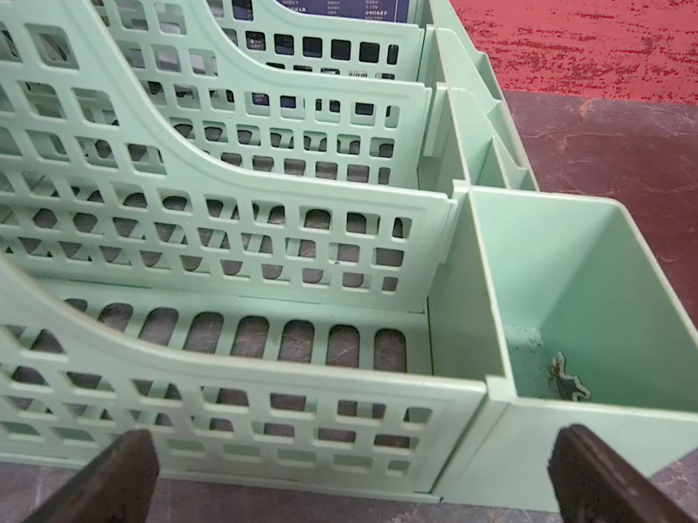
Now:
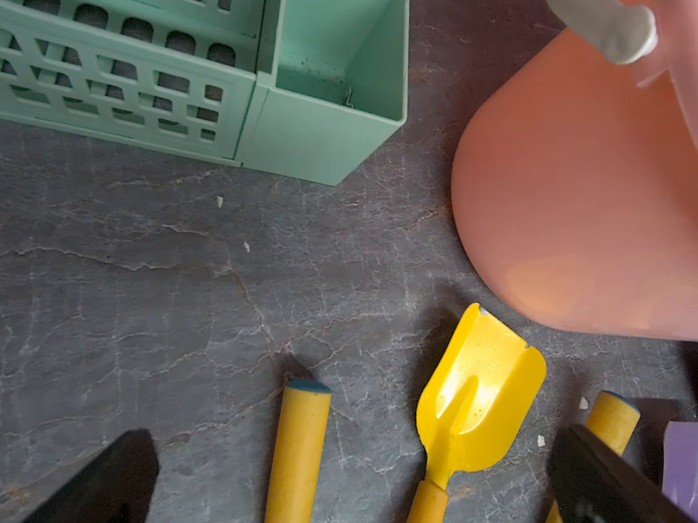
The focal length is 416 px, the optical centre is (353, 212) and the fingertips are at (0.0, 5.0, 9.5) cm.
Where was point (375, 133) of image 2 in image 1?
[685, 438]
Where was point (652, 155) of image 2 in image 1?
out of view
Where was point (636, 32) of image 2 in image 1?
out of view
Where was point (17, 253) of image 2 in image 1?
out of view
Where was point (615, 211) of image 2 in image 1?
out of view
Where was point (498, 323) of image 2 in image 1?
out of view
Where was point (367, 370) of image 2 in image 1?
out of view
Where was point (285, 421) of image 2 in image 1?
out of view
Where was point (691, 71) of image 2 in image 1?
out of view
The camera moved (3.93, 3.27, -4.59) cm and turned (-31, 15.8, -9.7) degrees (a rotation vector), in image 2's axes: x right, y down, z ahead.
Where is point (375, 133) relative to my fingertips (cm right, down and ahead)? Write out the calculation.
In image 1: (685, 438)
Lens distortion: small
Corrected for the turn = (685, 438) rotated by (31, -15.8, 9.7) degrees = (484, 212)
Disparity in x = 484 - 375 = 109 px
Pixels from centre = 484 - 353 = 131 px
Depth = (focal length * move right - pixels from centre * move ahead) / disparity = (416 * 3.93 - 131 * (-4.59)) / 109 = (1634.88 - (-601.29)) / 109 = 2236.17 / 109 = 20.5 cm
Right of the camera ≈ 1.1 cm
Down from the camera ≈ -3.7 cm
From the fingertips = (right, down, depth) - fingertips = (1.1, -3.7, 20.5) - (0.0, 5.0, 9.5) = (1.1, -8.7, 11.0) cm
Between the fingers? no
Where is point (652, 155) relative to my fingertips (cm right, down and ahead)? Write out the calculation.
In image 1: out of view, so can't triangulate
Depth ≈ 15.2 cm
Right of the camera = (x - centre x) * depth / focal length = (652 - 353) * 15.2 / 416 = 10.9 cm
Down from the camera = (y - centre y) * depth / focal length = (155 - 212) * 15.2 / 416 = -2.1 cm
From the fingertips = (right, down, depth) - fingertips = (10.9, -2.1, 15.2) - (0.0, 5.0, 9.5) = (10.9, -7.1, 5.7) cm
Between the fingers? no
